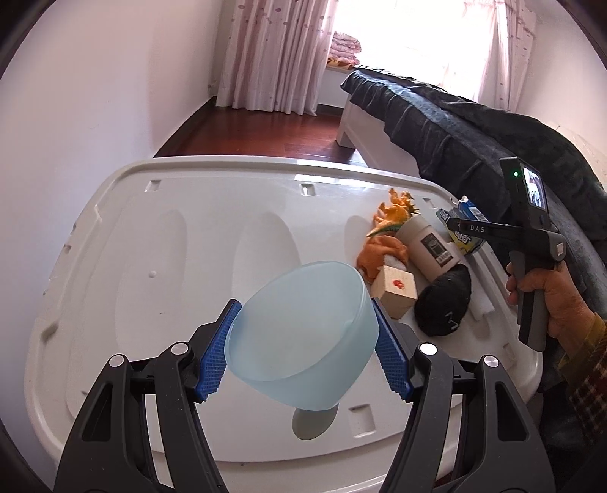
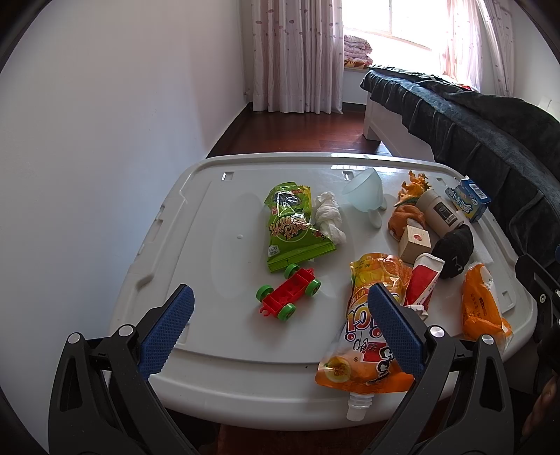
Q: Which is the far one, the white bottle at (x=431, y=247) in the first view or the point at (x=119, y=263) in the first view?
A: the white bottle at (x=431, y=247) in the first view
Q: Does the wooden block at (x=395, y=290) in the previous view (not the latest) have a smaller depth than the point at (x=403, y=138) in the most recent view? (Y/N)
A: Y
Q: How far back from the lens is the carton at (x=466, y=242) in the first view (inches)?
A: 10.8 in
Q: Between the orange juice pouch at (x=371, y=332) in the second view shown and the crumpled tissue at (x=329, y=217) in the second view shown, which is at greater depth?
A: the crumpled tissue
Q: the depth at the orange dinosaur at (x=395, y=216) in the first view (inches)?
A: 10.7 in
